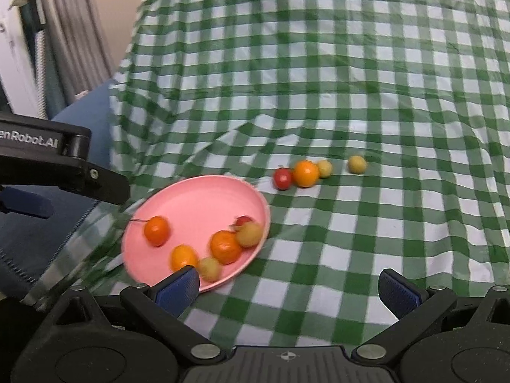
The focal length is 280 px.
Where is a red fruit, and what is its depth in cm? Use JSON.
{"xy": [282, 178], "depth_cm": 41.3}
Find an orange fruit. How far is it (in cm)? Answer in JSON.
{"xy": [306, 173], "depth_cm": 40.6}
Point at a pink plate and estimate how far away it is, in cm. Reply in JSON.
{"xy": [201, 200], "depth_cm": 39.8}
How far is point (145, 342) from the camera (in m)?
0.056
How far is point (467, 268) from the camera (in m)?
0.268
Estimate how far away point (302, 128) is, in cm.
51.9
